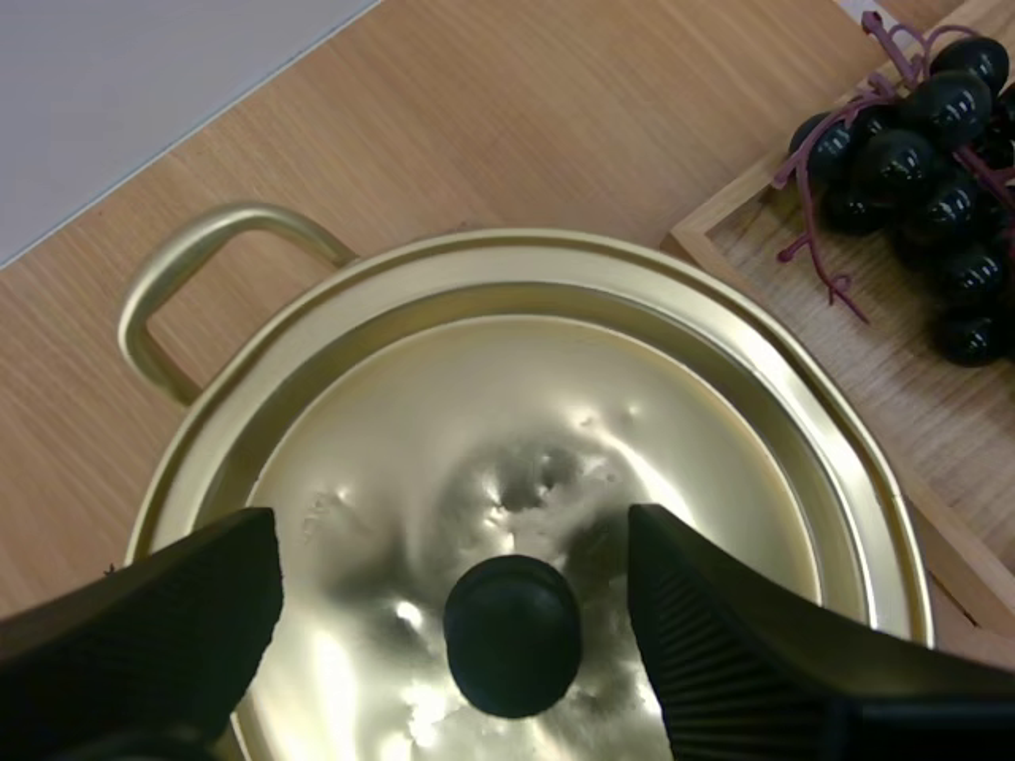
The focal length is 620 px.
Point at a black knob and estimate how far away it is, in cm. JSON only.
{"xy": [513, 633], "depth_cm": 10.5}
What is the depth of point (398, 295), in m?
0.141
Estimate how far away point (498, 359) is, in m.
0.144
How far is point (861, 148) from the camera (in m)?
0.174
